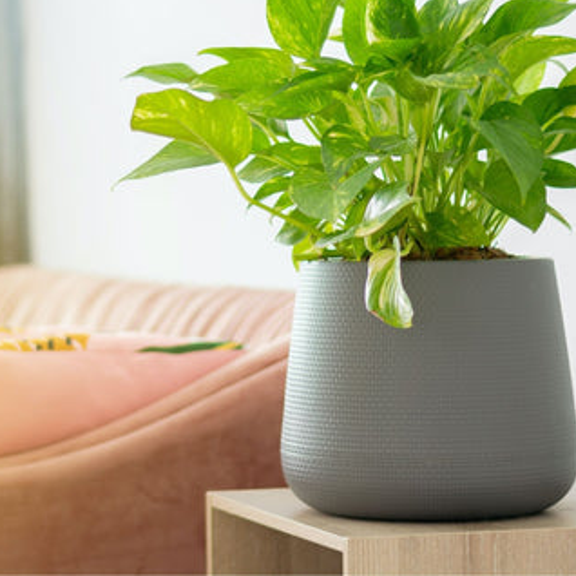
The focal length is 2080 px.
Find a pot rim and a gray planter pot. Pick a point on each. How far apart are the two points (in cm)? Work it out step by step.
Pot rim: at (433, 261), depth ~ 155.3 cm
Gray planter pot: at (430, 393), depth ~ 153.5 cm
Difference in the image plane ~ 9.7 cm
Depth difference = 155.3 - 153.5 = 1.8 cm
Straight-line distance = sqrt(difference in the image plane**2 + depth difference**2) = sqrt(9.7**2 + 1.8**2) = 9.9 cm
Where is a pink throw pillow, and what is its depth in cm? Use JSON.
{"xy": [35, 397], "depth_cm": 197.4}
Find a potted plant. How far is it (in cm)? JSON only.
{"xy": [404, 214], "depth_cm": 157.8}
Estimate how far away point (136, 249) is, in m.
2.85
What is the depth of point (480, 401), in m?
1.54
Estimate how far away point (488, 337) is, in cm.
154.6
